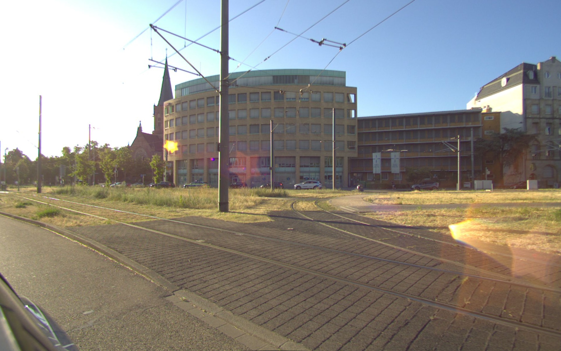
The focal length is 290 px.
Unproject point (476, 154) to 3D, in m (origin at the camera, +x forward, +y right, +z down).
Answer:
(62.73, 43.03, -4.22)

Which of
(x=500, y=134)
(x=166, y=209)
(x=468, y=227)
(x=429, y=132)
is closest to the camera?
(x=468, y=227)

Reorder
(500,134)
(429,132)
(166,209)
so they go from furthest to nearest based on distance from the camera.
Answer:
(429,132), (500,134), (166,209)

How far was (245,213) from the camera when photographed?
13309 millimetres

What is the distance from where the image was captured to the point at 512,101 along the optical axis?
194 ft

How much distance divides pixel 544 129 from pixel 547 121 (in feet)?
5.47

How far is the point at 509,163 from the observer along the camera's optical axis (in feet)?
179

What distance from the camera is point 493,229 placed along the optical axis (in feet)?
24.8

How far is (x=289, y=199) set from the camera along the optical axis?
2462cm

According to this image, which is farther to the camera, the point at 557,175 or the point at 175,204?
the point at 557,175

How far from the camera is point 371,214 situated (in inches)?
491

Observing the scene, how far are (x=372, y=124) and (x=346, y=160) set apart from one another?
12076mm

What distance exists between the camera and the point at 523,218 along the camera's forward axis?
360 inches

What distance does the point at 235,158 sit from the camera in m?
65.6

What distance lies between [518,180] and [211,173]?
64.1 metres

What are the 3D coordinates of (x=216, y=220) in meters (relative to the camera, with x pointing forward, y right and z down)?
(10.97, -2.26, 1.66)

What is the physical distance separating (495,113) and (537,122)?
7.47 meters

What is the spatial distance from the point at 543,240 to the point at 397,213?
6.04 metres

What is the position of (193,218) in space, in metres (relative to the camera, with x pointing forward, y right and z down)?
(11.43, -3.25, 1.67)

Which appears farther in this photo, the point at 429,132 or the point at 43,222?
the point at 429,132

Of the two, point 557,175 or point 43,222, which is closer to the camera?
point 43,222

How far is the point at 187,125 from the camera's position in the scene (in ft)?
234

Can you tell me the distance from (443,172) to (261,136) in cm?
3929
